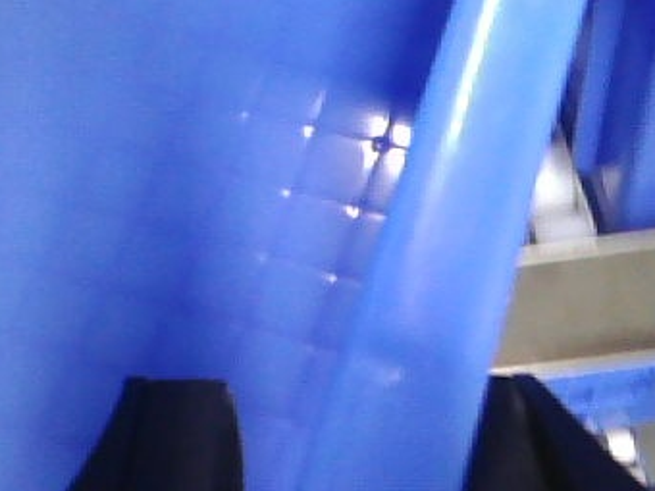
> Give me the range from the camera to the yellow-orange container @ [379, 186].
not visible
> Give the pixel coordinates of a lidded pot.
lidded pot not found
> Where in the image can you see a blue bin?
[467, 197]
